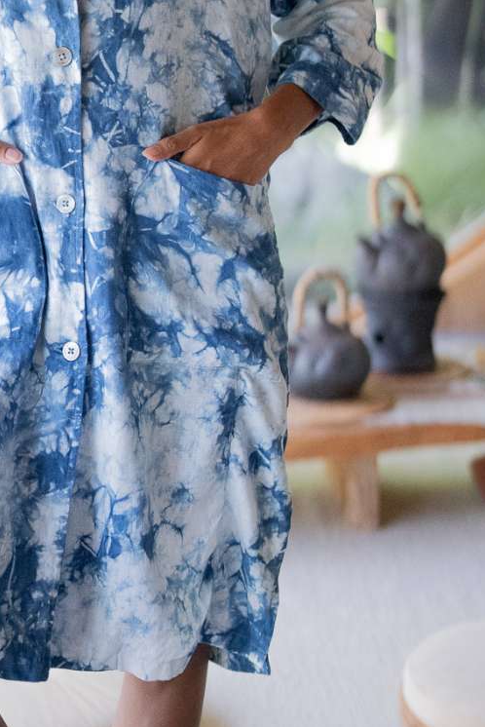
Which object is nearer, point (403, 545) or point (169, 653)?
point (169, 653)

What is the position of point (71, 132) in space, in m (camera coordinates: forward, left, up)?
(1.76, 0.16, 0.22)

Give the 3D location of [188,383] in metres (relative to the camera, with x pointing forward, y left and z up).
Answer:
(1.83, 0.05, -0.02)

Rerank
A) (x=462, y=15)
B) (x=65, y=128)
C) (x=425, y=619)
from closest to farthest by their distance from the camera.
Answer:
1. (x=65, y=128)
2. (x=425, y=619)
3. (x=462, y=15)

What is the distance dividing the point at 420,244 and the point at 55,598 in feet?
7.21

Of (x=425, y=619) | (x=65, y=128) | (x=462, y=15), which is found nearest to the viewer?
(x=65, y=128)

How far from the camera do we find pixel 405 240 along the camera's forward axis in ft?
12.8

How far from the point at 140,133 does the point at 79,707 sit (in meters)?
1.07

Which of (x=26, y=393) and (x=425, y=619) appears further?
(x=425, y=619)

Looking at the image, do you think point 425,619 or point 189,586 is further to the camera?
point 425,619

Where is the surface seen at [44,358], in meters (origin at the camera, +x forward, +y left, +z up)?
(1.79, 0.19, 0.01)

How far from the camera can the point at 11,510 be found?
180 cm

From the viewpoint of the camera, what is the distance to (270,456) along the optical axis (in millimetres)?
1863

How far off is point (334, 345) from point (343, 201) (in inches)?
86.8

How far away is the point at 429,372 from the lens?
395 centimetres

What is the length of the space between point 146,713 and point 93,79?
640 millimetres

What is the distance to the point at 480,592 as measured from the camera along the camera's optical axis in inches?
133

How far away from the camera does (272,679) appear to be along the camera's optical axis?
118 inches

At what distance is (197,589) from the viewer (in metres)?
1.88

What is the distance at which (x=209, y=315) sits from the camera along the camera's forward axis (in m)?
1.82

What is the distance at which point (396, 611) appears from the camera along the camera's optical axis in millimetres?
3277

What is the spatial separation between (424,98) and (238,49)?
13.2 feet

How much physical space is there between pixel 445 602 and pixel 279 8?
62.1 inches
